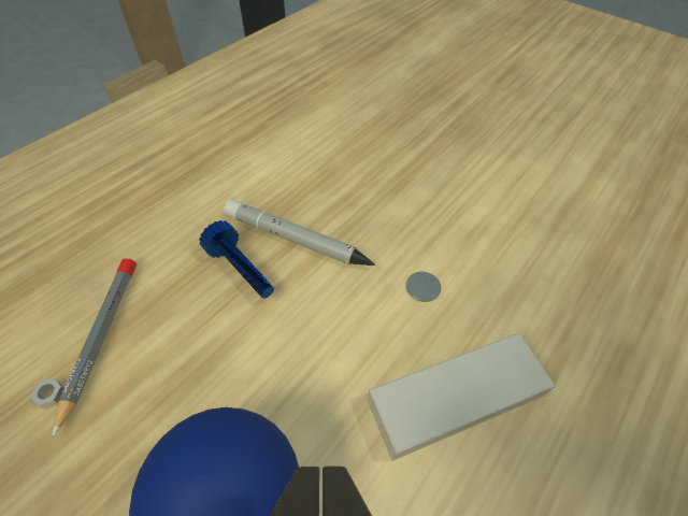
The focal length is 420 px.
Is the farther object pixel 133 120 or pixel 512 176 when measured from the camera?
pixel 133 120

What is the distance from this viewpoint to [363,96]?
1.306 ft

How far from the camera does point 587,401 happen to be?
0.759ft

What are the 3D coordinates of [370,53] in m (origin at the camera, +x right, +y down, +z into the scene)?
(0.028, -0.217, 0.445)

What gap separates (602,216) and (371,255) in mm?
179

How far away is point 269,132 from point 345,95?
0.290 feet

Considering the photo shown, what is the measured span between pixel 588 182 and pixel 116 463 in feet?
1.216

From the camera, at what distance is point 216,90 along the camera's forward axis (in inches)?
15.68

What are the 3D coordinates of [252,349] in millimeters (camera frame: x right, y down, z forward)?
(-54, 54, 245)

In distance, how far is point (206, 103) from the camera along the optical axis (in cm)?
38.6

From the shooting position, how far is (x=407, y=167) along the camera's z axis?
13.42 inches

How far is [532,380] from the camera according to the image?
219mm

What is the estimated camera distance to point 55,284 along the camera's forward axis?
0.269 m

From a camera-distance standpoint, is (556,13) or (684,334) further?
(556,13)

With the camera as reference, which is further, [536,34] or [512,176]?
[536,34]

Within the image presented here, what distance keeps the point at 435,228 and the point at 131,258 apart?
0.693 feet

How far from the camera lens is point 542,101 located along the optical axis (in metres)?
0.399
